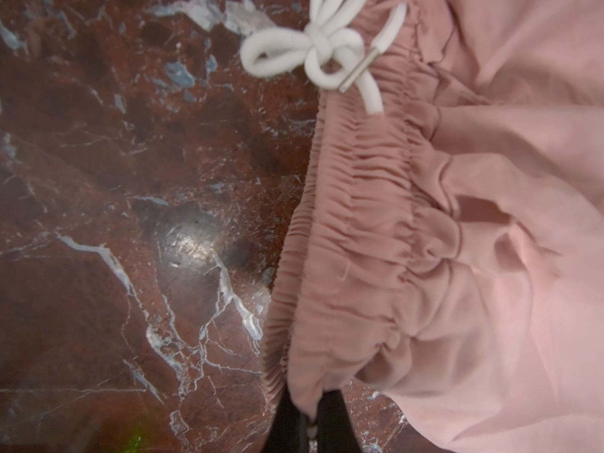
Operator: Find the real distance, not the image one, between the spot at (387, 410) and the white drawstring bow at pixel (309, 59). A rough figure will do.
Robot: approx 20 centimeters
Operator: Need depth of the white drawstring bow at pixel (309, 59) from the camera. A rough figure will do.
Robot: The camera is 10 centimeters from the white drawstring bow at pixel (309, 59).
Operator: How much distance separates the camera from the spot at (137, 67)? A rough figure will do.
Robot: 10 centimeters from the camera.
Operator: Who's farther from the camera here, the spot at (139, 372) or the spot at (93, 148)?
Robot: The spot at (139, 372) is farther.
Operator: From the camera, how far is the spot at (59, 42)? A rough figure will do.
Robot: Depth: 10 centimeters.
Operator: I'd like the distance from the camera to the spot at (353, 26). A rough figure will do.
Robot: Looks like 10 centimeters.
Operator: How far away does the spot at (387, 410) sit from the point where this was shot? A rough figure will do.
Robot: Close to 17 centimeters.
